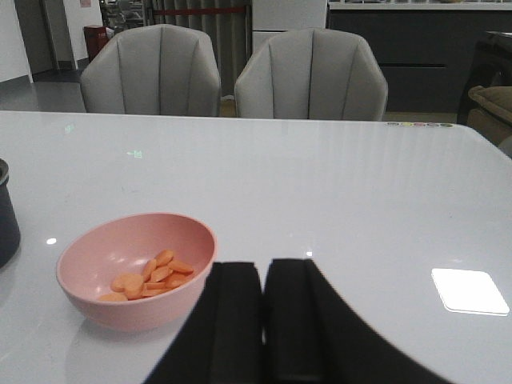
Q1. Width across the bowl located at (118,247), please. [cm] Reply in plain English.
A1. Just about 12.4 centimetres.

